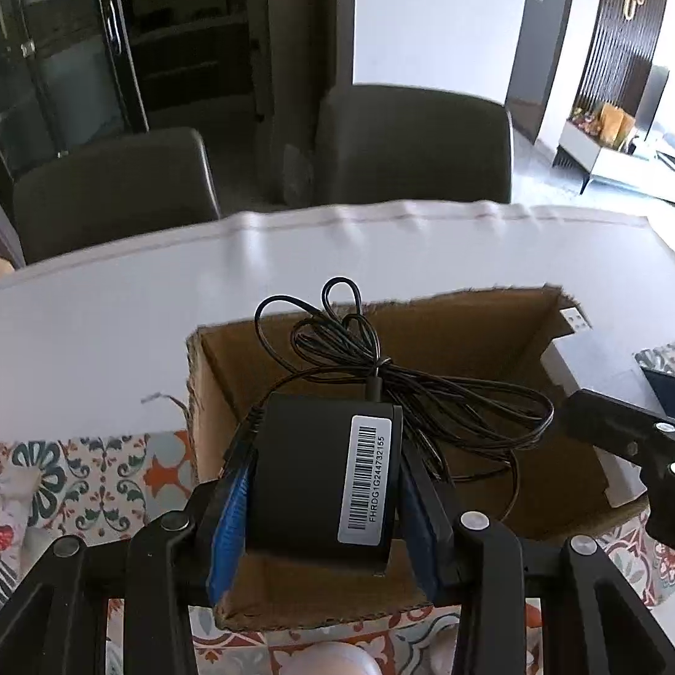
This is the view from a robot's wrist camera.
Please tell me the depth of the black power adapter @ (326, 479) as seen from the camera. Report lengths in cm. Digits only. 10.0
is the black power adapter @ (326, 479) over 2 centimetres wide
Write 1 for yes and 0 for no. 1
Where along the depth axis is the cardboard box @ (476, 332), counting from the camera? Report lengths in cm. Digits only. 22.4
